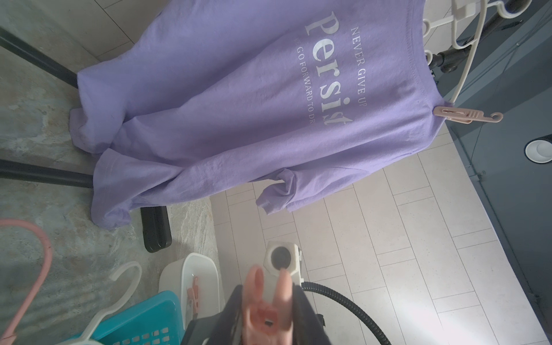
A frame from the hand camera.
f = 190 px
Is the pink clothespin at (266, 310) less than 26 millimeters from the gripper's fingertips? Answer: Yes.
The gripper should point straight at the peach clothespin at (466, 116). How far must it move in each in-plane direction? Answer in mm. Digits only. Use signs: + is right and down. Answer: [+323, -35]
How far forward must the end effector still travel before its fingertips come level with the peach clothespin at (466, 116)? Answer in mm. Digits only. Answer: 262
